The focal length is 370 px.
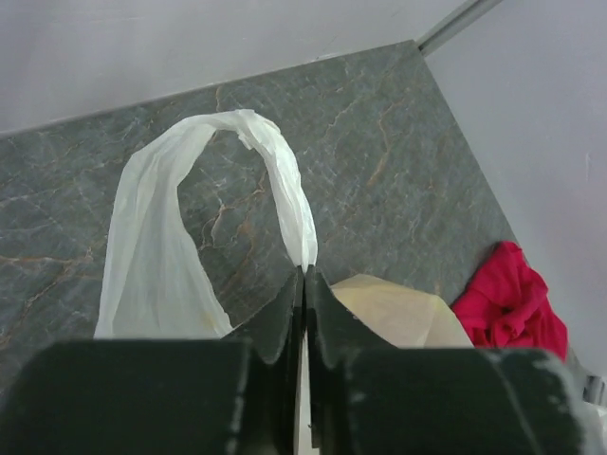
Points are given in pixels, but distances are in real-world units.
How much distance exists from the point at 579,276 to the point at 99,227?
2.468 ft

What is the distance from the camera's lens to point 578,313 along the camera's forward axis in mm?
689

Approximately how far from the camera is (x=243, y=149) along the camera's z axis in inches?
14.45

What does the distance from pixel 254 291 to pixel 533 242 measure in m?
0.583

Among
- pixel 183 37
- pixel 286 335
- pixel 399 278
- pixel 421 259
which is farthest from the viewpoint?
pixel 421 259

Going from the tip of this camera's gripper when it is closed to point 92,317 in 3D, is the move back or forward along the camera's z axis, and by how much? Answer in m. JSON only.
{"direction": "forward", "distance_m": 0.107}

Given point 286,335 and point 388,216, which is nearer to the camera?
point 286,335

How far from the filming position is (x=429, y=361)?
0.033m

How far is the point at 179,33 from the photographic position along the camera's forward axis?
261mm

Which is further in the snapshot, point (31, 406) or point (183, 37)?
point (183, 37)

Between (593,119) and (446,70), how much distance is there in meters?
0.241

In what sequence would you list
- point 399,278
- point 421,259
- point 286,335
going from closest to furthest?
point 286,335 < point 399,278 < point 421,259

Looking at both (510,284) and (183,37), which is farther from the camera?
(510,284)

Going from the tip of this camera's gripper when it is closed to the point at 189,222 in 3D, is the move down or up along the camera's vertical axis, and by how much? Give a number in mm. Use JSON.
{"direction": "up", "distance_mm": 24}

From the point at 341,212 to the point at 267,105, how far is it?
0.143 meters

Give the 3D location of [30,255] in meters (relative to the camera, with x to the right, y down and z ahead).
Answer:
(-0.185, 0.018, 0.244)

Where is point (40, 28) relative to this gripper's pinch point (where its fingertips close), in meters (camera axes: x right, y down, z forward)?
(-0.138, -0.123, 0.042)

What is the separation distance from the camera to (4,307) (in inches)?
9.05

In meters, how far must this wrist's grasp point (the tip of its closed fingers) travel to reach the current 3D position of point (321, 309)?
0.050

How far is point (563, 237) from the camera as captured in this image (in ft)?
2.125

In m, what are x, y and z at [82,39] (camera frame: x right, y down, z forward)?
(-0.132, -0.110, 0.214)

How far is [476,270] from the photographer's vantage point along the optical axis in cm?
56.4

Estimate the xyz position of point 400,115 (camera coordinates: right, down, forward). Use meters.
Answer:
(0.136, -0.168, 0.548)

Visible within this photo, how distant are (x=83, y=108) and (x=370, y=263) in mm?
315

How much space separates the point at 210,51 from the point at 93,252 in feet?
0.603

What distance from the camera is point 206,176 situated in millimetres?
335

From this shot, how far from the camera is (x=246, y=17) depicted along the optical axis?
0.287 meters
